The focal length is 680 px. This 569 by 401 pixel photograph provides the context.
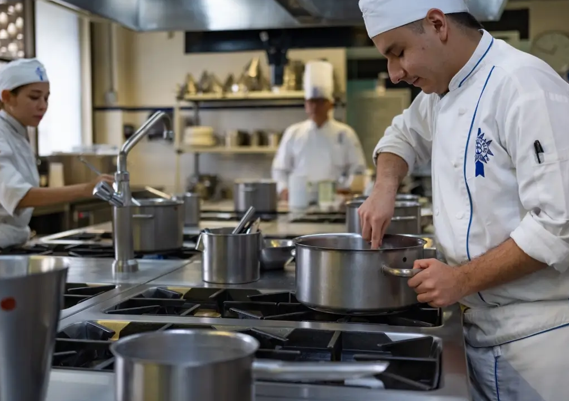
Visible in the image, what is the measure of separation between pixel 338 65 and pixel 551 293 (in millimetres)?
4772

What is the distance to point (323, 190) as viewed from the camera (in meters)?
3.90

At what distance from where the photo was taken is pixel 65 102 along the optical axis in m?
6.25

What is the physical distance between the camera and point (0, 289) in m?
0.75

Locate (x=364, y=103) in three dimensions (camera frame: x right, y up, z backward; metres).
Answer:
(0.78, 0.94, -6.55)

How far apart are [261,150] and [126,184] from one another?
4147 mm

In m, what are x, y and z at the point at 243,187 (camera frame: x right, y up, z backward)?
(-0.21, 0.07, -3.46)

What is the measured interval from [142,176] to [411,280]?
590cm

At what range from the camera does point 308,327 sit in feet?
4.09

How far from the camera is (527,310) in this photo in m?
1.36

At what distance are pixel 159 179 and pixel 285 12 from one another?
4.17 meters

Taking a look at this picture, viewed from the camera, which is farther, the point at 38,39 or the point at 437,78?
the point at 38,39

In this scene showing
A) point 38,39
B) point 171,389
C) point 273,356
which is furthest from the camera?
point 38,39

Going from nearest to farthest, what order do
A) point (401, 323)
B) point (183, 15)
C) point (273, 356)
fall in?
point (273, 356), point (401, 323), point (183, 15)

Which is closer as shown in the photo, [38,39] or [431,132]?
[431,132]

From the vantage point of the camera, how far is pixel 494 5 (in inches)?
104

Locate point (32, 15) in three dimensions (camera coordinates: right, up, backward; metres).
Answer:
(-2.04, 1.49, -5.45)

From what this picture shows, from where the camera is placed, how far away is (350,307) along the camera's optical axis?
1316mm

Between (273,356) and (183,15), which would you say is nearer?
(273,356)

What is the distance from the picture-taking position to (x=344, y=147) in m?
5.09

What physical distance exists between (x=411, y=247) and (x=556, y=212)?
0.90 feet

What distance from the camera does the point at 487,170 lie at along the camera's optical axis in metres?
1.36

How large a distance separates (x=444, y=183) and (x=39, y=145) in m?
4.97
